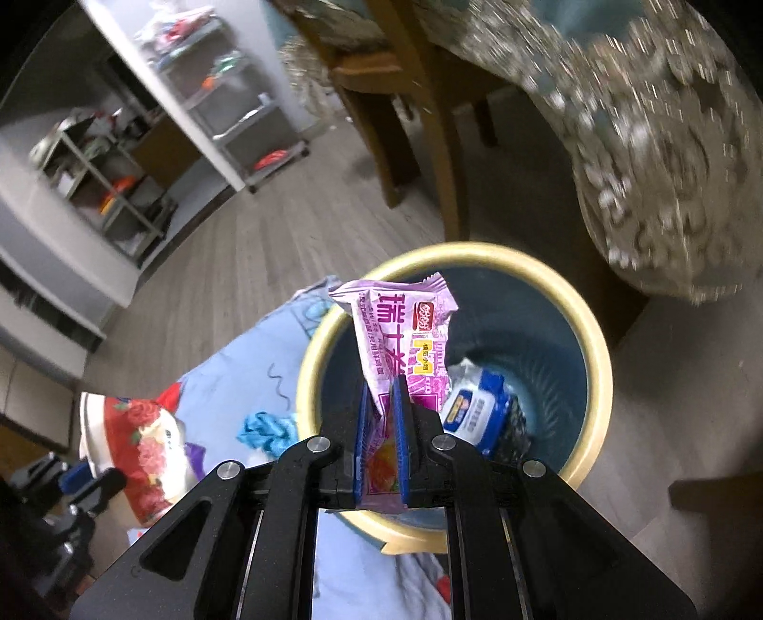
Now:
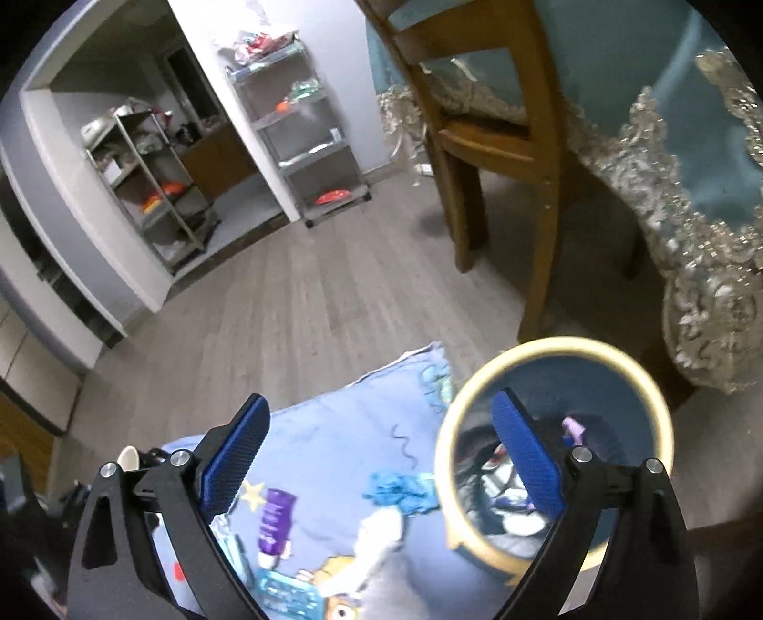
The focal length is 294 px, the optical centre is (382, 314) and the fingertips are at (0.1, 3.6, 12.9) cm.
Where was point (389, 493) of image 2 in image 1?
[255, 435]
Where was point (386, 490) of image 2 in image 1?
[253, 431]
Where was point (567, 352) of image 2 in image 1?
[452, 261]
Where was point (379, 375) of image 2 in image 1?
[269, 317]
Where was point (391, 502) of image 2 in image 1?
[258, 444]
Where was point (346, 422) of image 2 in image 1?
[240, 368]
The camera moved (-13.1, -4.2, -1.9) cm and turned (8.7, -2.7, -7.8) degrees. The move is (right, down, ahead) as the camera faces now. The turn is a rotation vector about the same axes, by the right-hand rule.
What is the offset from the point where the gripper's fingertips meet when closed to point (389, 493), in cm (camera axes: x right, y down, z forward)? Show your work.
Same point in image 1: (255, 435)
Lens distortion: too large to triangulate
Depth by eye ≈ 24.9 cm
Right of the camera ≈ 0.7 cm
Down from the camera ≈ 17.5 cm
Offset = (right, down, depth) - fingertips = (0.7, 17.5, 24.9) - (0.1, 3.6, 12.9) = (0.6, 13.9, 12.0) cm
Is that point where the fingertips would close? no
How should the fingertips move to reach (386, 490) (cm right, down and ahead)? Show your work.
Same point in image 1: (253, 431)
Lens distortion: too large to triangulate
Depth by eye ≈ 25.3 cm
Right of the camera ≈ 0.4 cm
Down from the camera ≈ 17.3 cm
Offset = (right, down, depth) - fingertips = (0.4, 17.3, 25.3) - (0.1, 3.6, 12.9) = (0.3, 13.7, 12.4) cm
Is that point where the fingertips would close? no
